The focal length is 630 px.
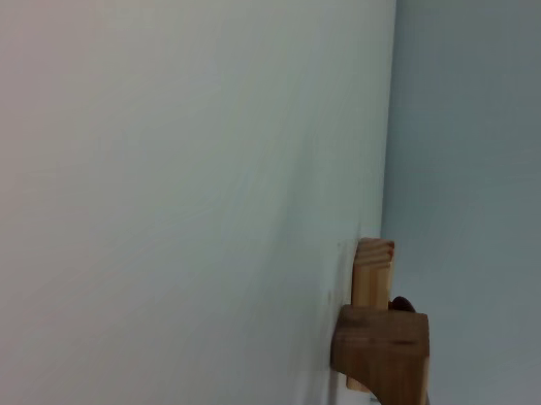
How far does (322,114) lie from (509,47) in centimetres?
32.7

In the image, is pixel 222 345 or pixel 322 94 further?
pixel 322 94

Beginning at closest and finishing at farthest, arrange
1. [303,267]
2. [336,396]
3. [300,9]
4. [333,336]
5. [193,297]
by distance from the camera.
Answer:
[193,297] < [300,9] < [303,267] < [333,336] < [336,396]

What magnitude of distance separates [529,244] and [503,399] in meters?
0.16

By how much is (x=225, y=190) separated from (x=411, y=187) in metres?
0.43

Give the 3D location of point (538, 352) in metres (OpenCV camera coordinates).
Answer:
(0.224, 0.126, 0.529)

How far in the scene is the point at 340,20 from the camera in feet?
0.55

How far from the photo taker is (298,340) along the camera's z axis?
14.1 centimetres

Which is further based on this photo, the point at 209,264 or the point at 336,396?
the point at 336,396

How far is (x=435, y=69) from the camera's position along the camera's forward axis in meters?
0.45

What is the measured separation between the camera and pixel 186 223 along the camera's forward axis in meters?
0.07

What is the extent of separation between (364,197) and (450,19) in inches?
7.56

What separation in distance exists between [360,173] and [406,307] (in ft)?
0.20

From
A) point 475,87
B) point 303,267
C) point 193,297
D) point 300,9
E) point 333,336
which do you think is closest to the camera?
point 193,297

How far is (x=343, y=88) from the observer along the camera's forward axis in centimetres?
18.5

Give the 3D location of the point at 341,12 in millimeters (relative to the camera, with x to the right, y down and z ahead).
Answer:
(19, -51, 167)

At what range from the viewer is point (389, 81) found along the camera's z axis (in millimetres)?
434

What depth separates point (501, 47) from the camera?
42.8cm

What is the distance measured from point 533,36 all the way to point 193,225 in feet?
1.35

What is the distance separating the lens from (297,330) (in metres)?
0.14

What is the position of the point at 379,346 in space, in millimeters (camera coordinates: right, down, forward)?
(34, 45, 198)

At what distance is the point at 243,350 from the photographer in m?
0.09

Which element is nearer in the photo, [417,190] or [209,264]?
[209,264]
